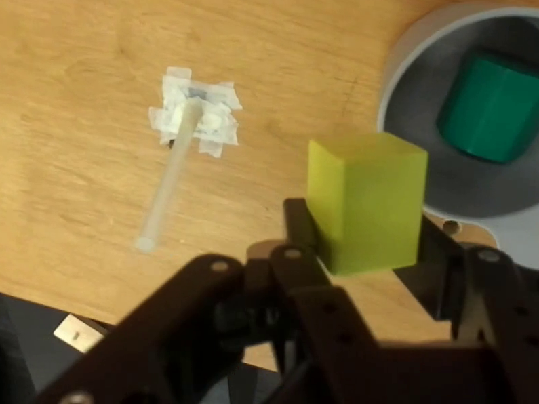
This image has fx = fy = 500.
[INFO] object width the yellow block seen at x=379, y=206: 3.2cm.
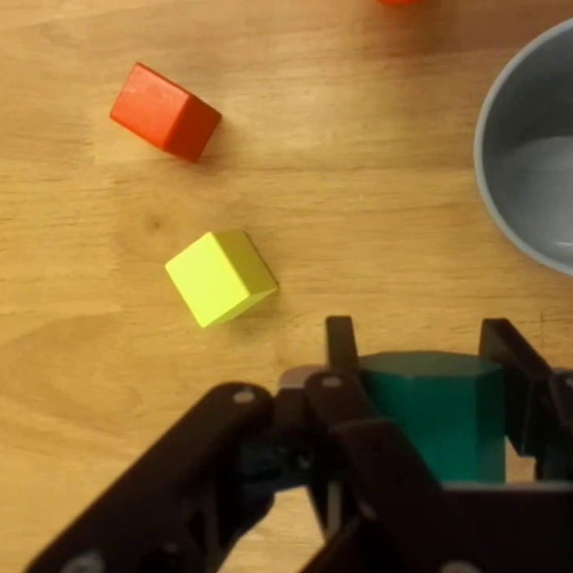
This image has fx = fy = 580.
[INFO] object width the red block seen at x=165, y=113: 2.8cm.
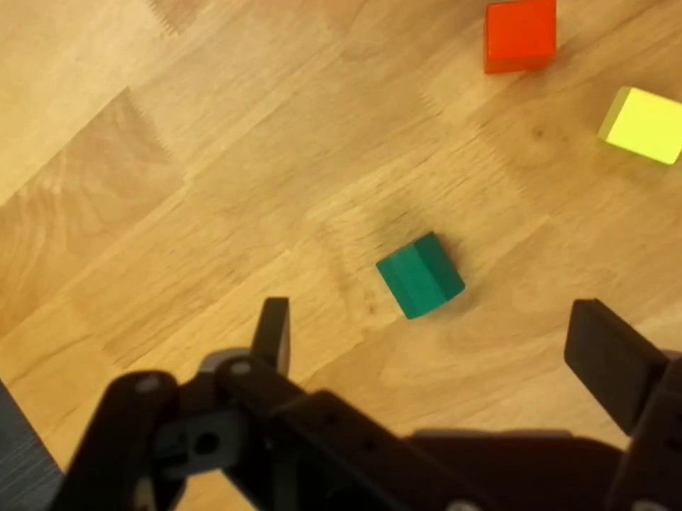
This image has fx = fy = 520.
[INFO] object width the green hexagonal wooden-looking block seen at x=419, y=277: 3.8cm.
